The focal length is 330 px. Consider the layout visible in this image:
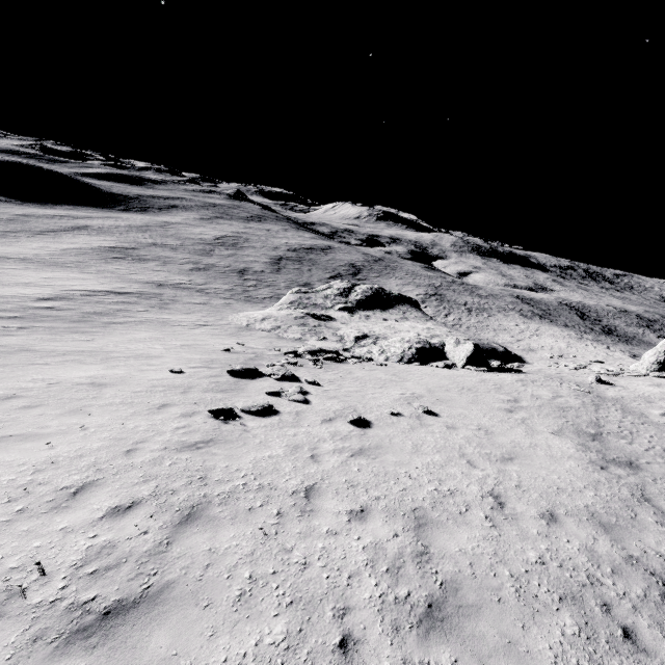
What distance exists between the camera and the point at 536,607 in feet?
16.0

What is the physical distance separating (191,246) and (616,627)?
78.9 m

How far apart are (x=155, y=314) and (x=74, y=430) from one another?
21130mm

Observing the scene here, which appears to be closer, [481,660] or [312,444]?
[481,660]

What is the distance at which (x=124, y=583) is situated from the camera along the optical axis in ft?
14.3

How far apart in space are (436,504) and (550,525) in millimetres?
2270

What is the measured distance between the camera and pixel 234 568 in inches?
189

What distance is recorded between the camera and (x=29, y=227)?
67125mm

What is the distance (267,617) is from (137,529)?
2544 millimetres

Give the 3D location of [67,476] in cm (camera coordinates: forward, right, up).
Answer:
(632, -505, -274)

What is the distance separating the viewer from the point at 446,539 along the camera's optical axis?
5.91 metres

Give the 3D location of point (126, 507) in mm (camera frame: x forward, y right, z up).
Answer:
(5695, -3533, -2999)

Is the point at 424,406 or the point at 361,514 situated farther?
the point at 424,406

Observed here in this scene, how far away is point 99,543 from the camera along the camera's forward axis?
4906mm

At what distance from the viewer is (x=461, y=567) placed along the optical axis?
5348 mm

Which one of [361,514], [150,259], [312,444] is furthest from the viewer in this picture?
[150,259]

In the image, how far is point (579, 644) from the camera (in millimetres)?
4457

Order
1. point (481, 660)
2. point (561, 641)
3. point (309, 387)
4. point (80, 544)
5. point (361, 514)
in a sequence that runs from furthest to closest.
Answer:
1. point (309, 387)
2. point (361, 514)
3. point (80, 544)
4. point (561, 641)
5. point (481, 660)

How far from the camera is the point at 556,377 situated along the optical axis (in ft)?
69.1

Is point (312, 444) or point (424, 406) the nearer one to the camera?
point (312, 444)

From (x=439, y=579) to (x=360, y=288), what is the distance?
1700 inches

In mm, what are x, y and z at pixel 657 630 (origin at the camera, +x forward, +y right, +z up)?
(4852, 4738, -4344)

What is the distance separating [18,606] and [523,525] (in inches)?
313
